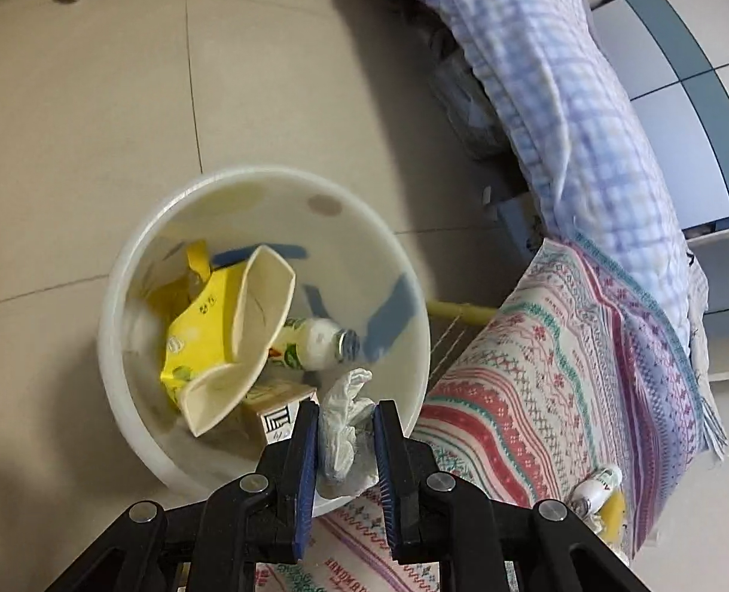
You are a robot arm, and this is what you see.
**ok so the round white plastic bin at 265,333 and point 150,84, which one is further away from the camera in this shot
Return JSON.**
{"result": "point 150,84"}

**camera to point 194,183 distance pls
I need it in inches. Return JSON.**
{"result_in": 6.2}

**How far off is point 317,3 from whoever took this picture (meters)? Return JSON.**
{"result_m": 0.695}

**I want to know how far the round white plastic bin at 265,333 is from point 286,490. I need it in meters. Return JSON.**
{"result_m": 0.174}

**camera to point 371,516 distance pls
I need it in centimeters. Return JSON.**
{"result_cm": 20.6}

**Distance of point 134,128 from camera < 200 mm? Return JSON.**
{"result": false}

